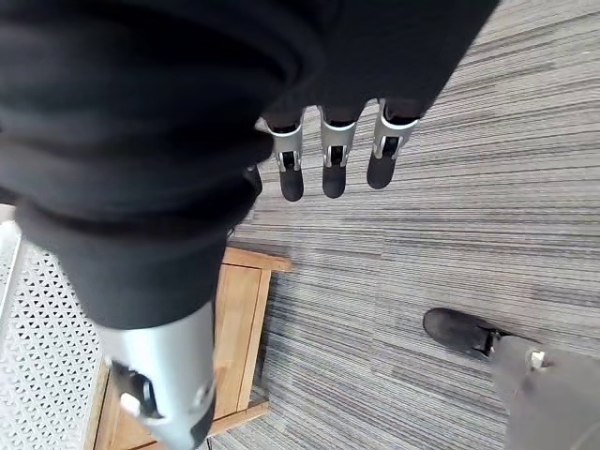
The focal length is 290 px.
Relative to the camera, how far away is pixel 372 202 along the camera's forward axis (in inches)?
24.41

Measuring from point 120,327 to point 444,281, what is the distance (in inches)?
22.03

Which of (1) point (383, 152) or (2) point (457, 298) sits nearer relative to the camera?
(1) point (383, 152)

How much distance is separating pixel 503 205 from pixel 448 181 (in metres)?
0.10

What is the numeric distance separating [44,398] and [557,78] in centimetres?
92.5

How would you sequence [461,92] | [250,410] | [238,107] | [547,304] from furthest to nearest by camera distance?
[250,410] → [461,92] → [547,304] → [238,107]

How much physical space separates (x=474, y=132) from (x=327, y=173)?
0.50m

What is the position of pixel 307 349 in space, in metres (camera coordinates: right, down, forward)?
(0.050, 0.248, 0.669)

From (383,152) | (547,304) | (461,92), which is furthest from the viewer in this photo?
(461,92)

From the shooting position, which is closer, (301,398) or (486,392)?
(486,392)

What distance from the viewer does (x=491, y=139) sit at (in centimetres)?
51.8

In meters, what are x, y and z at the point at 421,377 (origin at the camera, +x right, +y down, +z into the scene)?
(0.244, 0.248, 0.534)

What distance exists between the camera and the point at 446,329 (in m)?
0.50

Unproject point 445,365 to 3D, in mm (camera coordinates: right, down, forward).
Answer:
(276, 217, 513)

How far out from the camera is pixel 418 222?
55.9cm

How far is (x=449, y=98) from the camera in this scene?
56.7 cm

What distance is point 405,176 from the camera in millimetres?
587

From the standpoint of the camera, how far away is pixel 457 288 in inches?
20.17

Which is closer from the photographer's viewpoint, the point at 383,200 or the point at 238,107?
the point at 238,107

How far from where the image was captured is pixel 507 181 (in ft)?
1.64

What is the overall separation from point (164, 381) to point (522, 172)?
1.991 ft

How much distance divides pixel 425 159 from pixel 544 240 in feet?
0.76

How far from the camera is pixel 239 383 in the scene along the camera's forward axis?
69.3 cm
